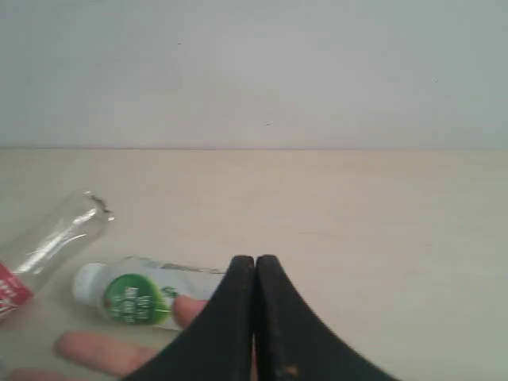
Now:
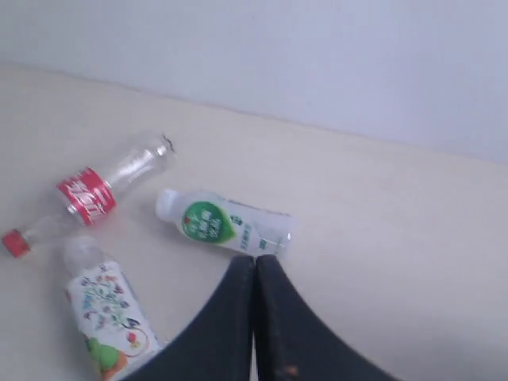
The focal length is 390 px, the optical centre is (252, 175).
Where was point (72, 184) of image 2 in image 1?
out of view
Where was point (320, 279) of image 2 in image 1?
hidden
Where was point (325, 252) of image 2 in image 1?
hidden
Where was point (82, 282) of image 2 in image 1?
out of view
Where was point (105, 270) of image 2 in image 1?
out of view
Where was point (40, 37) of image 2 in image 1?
out of view
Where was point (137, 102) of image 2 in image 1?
[71, 160]
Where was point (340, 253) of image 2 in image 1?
[318, 309]
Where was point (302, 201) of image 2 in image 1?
[264, 246]
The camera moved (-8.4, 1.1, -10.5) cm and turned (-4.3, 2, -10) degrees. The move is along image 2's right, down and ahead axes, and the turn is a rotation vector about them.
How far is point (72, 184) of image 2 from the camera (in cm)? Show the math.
In image 1: out of view, so can't triangulate
Depth by eye ≈ 50.6 cm
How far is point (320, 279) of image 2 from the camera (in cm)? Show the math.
In image 1: hidden, so can't triangulate
Depth by eye ≈ 48.6 cm
